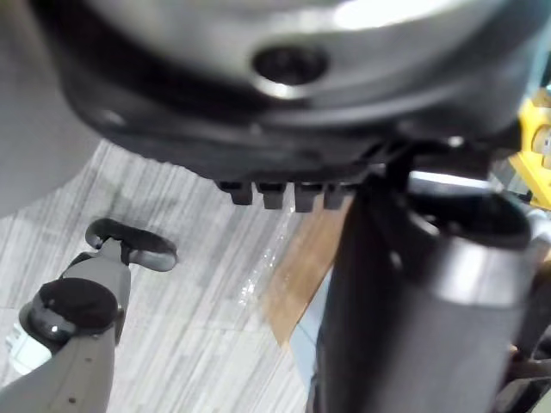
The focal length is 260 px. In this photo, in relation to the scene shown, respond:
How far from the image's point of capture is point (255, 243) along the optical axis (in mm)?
755

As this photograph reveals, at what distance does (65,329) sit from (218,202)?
1.397ft

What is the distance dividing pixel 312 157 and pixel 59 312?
377 mm

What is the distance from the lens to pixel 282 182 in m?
0.085

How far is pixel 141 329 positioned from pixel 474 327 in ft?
2.907

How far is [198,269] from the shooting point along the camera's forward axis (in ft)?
2.399

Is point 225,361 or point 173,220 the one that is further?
point 225,361

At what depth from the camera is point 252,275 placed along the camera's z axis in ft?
2.609

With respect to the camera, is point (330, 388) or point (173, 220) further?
point (173, 220)

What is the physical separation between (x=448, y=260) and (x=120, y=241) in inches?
24.38

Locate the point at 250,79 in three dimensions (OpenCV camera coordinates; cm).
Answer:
(-0.6, -2.4, 4.4)

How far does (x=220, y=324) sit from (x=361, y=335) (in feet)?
2.841

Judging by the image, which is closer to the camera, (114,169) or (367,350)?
(367,350)

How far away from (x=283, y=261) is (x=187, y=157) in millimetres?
729

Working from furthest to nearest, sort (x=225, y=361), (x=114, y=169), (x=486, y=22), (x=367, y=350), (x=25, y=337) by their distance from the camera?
(x=225, y=361) → (x=114, y=169) → (x=25, y=337) → (x=367, y=350) → (x=486, y=22)

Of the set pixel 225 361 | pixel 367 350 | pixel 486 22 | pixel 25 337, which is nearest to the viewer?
pixel 486 22

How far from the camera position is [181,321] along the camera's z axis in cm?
77.9

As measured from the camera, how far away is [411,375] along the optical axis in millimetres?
52

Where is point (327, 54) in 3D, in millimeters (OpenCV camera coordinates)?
(6, -27, 41)

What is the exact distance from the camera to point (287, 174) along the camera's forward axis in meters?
0.069

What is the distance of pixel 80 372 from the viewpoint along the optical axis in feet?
0.844

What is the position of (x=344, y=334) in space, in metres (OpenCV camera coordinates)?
(0.014, 0.029, 0.065)

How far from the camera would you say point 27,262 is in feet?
1.974
